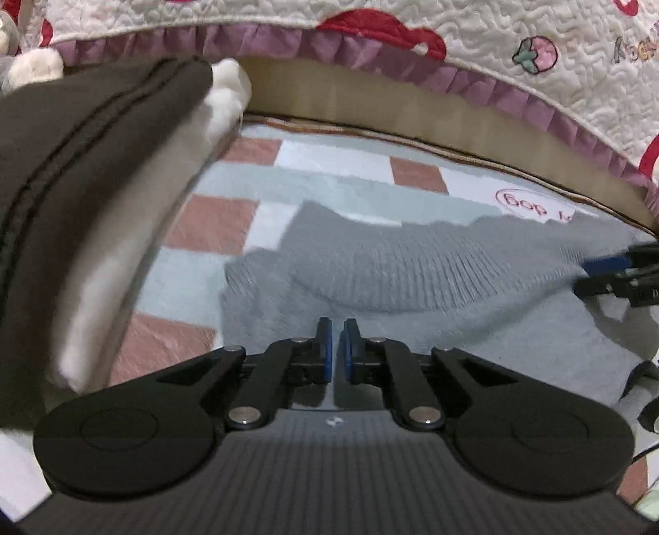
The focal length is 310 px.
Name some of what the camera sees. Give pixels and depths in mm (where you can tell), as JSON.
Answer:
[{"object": "purple ruffle", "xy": [461, 74], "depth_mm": 345}, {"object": "grey knit sweater", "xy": [412, 280]}]

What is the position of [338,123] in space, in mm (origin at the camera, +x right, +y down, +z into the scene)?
(11, -201, 432)

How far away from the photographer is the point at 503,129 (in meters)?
0.40

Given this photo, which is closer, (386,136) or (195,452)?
(195,452)

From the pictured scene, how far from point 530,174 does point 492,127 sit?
0.411 feet

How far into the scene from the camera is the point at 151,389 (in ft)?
0.21

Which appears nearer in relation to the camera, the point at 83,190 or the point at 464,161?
the point at 83,190

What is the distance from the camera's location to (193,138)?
0.26m

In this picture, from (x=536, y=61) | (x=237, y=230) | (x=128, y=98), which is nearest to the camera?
(x=128, y=98)

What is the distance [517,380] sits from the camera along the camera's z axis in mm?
69

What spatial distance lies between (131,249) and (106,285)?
0.04 m

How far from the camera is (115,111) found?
0.518 ft

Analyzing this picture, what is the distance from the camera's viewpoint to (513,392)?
63mm

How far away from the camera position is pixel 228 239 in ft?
0.80

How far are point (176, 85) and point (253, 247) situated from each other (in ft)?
0.52

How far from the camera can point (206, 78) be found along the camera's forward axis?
24.3 centimetres

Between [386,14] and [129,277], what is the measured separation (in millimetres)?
389

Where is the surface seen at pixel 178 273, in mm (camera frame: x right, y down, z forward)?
(-116, 12, 215)
